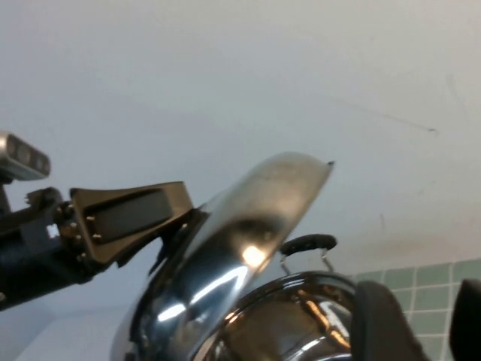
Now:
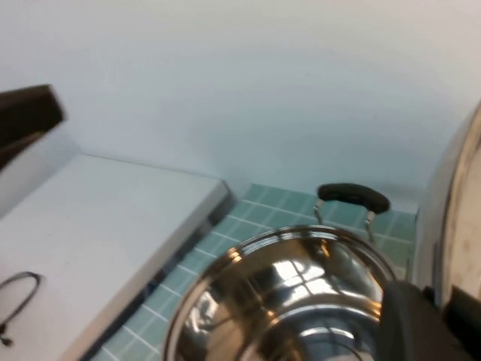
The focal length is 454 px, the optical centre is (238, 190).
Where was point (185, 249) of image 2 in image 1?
out of view
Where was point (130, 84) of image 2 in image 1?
hidden
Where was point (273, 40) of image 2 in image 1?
[212, 146]
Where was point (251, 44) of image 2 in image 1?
[196, 154]
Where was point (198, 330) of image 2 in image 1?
out of view
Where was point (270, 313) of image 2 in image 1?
out of view
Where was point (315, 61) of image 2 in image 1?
[247, 153]
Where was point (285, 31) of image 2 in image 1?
[220, 136]
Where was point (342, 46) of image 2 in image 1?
[264, 136]
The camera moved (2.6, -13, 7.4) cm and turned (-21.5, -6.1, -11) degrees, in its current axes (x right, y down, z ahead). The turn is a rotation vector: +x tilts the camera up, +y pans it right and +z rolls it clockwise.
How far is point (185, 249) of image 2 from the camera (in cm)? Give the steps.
Same point in image 1: out of view, so can't triangulate
Depth by eye: about 84.3 cm
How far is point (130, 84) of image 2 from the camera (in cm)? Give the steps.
Same point in image 1: hidden, so can't triangulate
Depth by eye: about 77.7 cm
